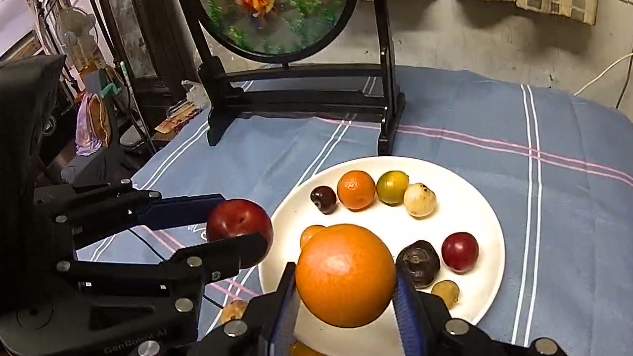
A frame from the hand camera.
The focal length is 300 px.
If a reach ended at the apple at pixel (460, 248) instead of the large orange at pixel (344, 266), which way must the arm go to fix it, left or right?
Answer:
Left.
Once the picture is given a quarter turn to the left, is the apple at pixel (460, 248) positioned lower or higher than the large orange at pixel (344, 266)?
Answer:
Higher.
